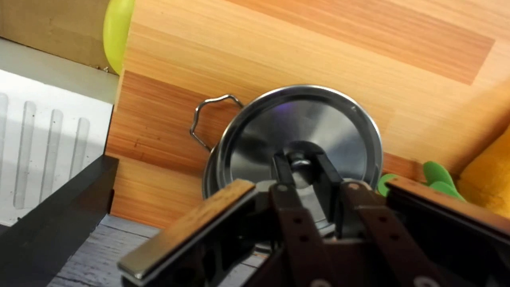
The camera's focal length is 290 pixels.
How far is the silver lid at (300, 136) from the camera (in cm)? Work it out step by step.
Physical span ≈ 9.2 cm
Edge pixels: (222, 136), (380, 136)
Span in pixels = 380 − 222 = 158 px
Distance from the camera = focal length × physical span / span in pixels = 290 × 9.2 / 158 = 16.9 cm
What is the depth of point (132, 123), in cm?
20.1
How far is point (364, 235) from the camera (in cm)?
9.4
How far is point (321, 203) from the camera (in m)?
0.15
